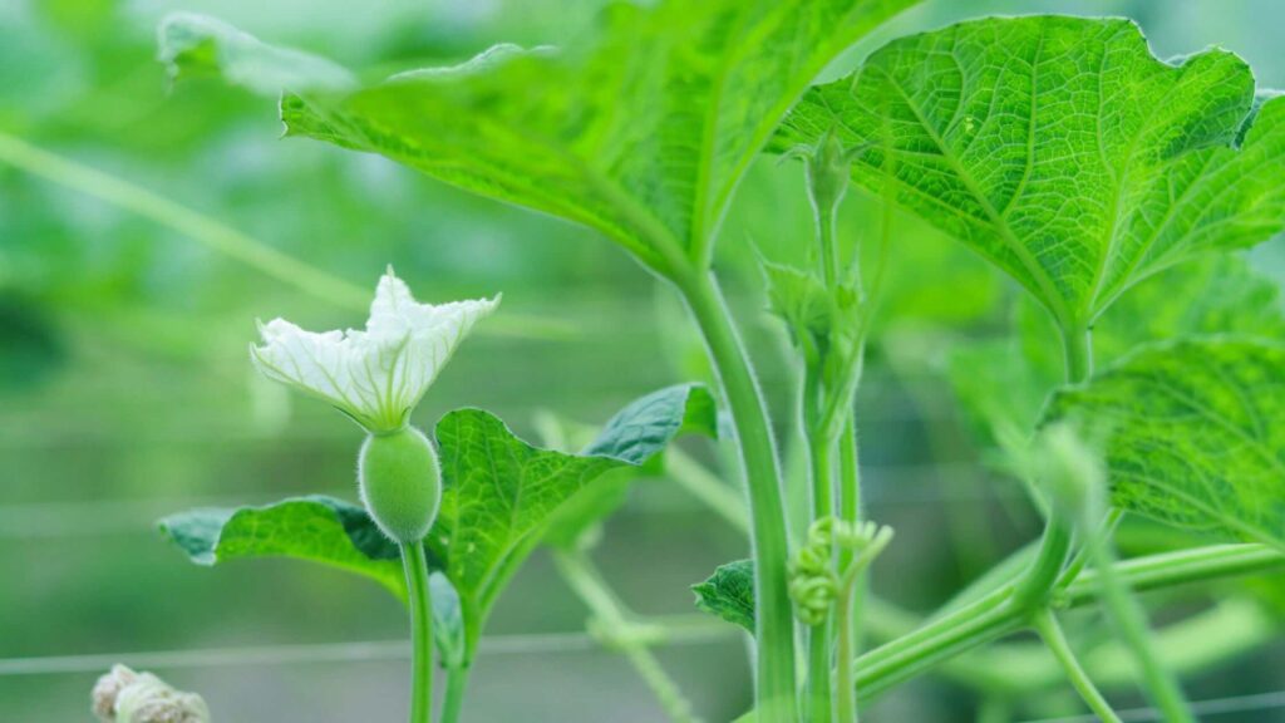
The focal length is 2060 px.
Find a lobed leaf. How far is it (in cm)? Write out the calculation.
Location: (469, 508)
Opposite edges: (192, 559), (712, 431)
Size in pixels = √((712 − 192)² + (559 − 431)²) = 536 px
Physical size ≈ 17.8 cm
Depth = focal length × physical size / size in pixels = 2060 × 17.8 / 536 = 68.4 cm
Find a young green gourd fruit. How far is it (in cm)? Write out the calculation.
Location: (399, 482)
Opposite edges: (392, 432), (410, 542)
Size in pixels = √((410 − 392)² + (542 − 432)²) = 111 px
Physical size ≈ 3.3 cm
Depth = focal length × physical size / size in pixels = 2060 × 3.3 / 111 = 61.2 cm
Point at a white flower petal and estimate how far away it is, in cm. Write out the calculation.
Location: (372, 354)
Opposite edges: (269, 377), (497, 303)
Size in pixels = √((497 − 269)² + (377 − 303)²) = 240 px
Physical size ≈ 7.0 cm
Depth = focal length × physical size / size in pixels = 2060 × 7.0 / 240 = 60.1 cm
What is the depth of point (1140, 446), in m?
0.60
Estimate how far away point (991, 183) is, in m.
0.66
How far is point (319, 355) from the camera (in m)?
0.60
